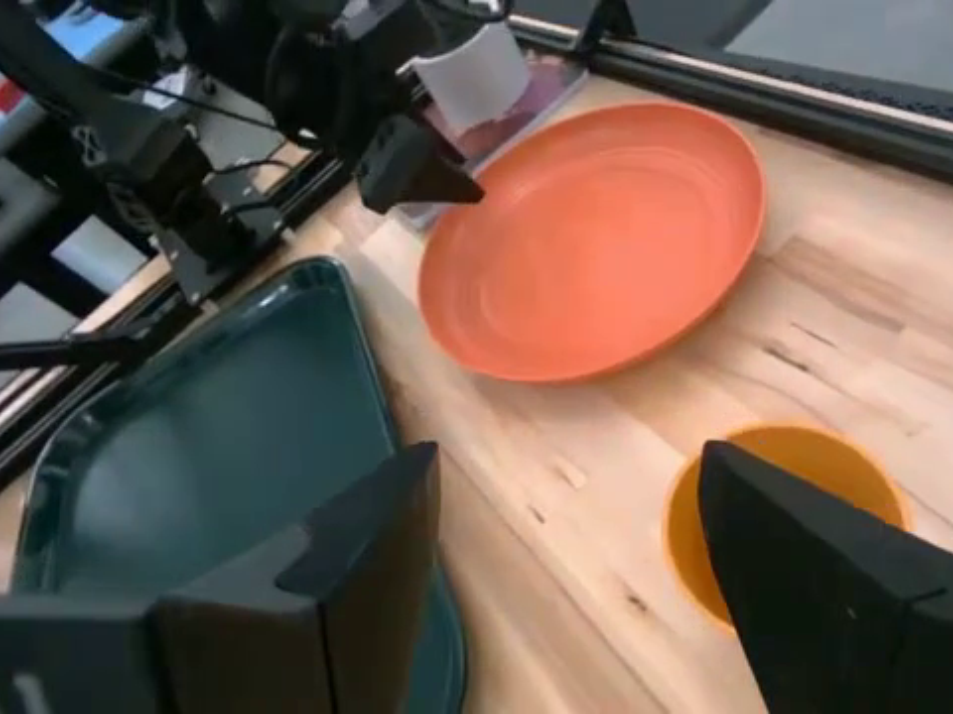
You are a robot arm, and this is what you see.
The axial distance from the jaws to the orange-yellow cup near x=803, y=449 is 0.116 meters.
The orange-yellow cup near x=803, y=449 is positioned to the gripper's right.
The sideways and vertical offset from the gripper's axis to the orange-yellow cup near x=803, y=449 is 0.096 meters right and 0.057 meters down.
